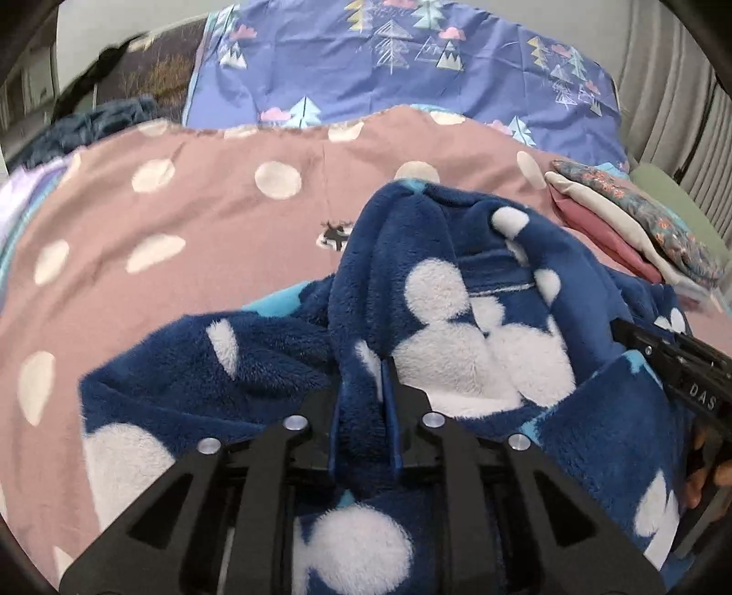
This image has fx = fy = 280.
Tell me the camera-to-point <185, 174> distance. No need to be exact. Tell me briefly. I'd estimate 31 cm.
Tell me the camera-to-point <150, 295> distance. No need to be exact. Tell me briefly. I'd estimate 17 cm.
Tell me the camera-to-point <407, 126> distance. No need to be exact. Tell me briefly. I'd estimate 40 cm.
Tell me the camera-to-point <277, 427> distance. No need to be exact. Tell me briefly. I'd estimate 7 cm.
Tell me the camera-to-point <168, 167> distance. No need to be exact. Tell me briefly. I'd estimate 31 cm.
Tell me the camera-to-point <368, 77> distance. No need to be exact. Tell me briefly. I'd estimate 58 cm.
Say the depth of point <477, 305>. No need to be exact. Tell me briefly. Approximately 15 cm.
